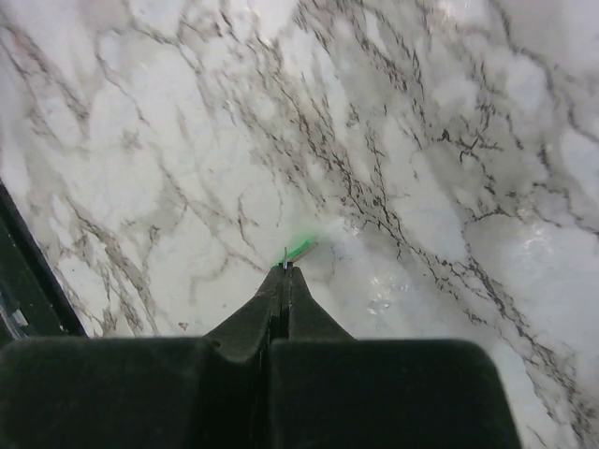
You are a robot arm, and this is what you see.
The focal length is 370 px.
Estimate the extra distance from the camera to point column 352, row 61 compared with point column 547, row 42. Relative to point column 547, row 42, point column 352, row 61 is further back by 0.028 meters.
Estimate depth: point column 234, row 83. Point column 234, row 83 sits 0.192 meters from the camera.
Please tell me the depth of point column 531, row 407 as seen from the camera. The distance between the lens and point column 531, row 407 is 0.186 meters.
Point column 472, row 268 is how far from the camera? Measured from the camera, point column 472, row 268 is 0.177 meters away.
